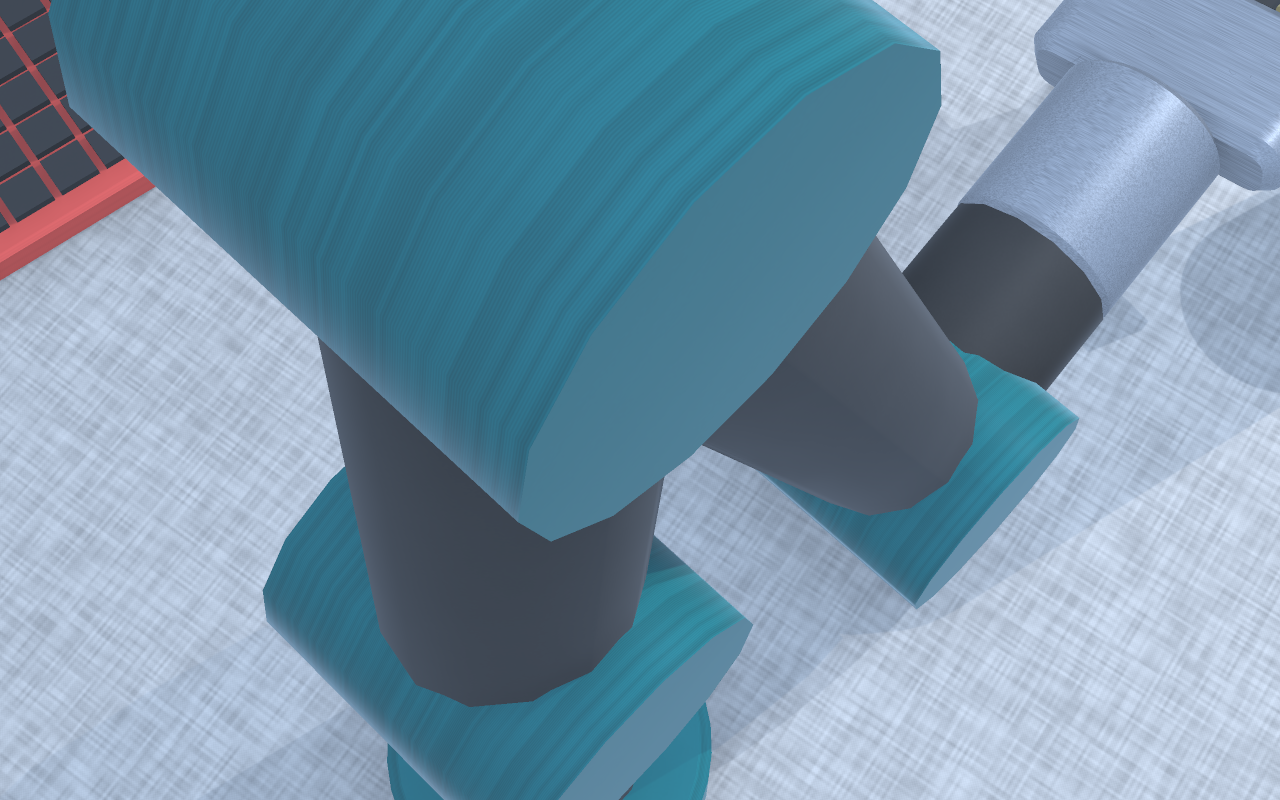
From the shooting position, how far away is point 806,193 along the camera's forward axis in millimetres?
205

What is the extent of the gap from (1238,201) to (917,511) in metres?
0.23

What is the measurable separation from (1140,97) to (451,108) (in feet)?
1.31

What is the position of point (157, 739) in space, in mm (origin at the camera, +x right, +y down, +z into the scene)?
(-162, 114, 574)

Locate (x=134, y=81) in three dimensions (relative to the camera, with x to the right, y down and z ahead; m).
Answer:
(-0.061, -0.039, 0.208)

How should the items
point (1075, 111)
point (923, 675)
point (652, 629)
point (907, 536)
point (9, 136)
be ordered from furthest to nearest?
1. point (9, 136)
2. point (923, 675)
3. point (1075, 111)
4. point (907, 536)
5. point (652, 629)

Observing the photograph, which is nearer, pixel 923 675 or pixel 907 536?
pixel 907 536

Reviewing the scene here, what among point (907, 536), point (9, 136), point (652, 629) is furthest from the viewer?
point (9, 136)

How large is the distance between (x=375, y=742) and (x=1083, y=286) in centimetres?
27.4

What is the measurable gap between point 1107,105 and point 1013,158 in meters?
0.03

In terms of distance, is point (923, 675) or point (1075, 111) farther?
point (923, 675)

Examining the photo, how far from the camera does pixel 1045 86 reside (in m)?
0.67

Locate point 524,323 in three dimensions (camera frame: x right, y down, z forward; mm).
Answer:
(-12, -8, 185)

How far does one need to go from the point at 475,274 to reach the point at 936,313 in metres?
0.36

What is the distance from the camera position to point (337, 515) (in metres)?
0.38

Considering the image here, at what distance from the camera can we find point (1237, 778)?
56.4 centimetres

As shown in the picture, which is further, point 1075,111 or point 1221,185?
point 1221,185

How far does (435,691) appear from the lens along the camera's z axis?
14.51 inches

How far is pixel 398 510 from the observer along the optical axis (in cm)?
28.4

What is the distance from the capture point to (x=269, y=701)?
578 millimetres

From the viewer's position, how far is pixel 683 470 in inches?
23.92

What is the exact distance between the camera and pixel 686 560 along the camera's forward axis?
595mm

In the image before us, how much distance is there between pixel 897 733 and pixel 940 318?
144 millimetres
